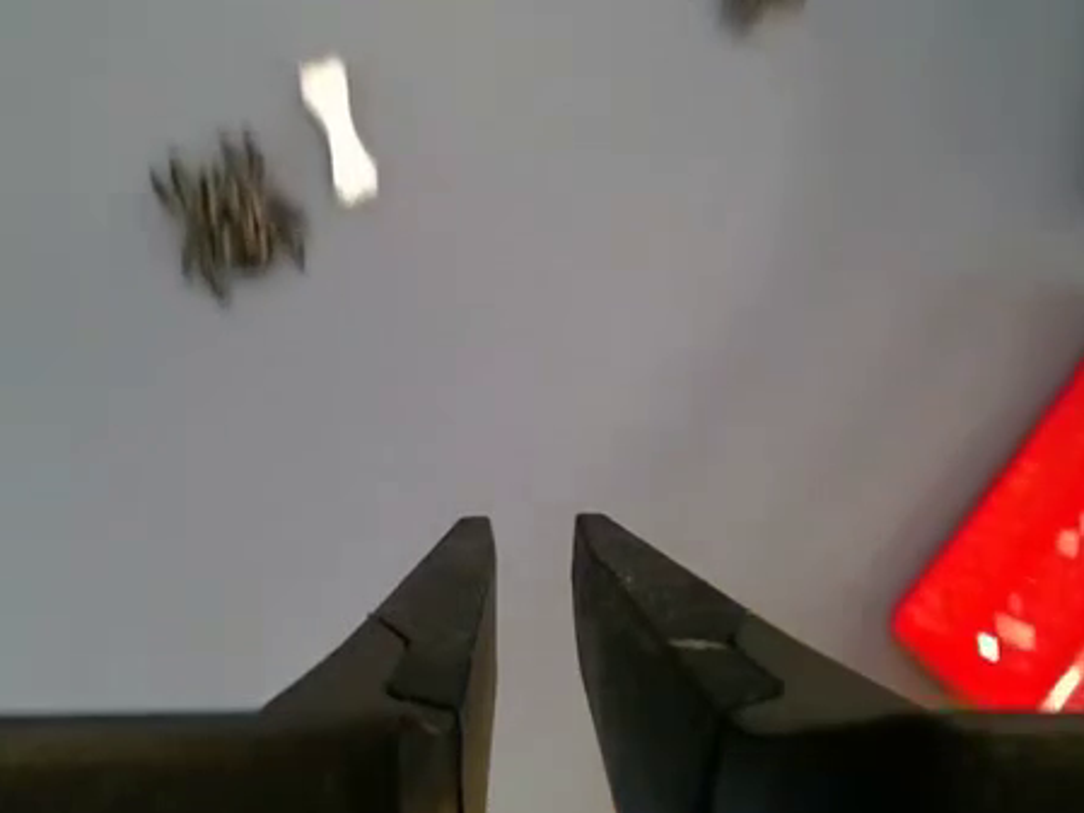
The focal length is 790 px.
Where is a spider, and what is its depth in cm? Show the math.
Position in the image: (245, 225)
Opposite edges: (182, 233), (281, 197)
Span in the image = sqrt((281 - 182)^2 + (233 - 197)^2) = 105 px
Actual span: about 2.2 cm
Distance from the camera = focal length * actual span / span in the image = 790 * 2.2 / 105 = 16.6 cm
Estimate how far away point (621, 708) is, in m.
0.084
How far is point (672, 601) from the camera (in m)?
0.078
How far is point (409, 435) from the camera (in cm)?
18.3
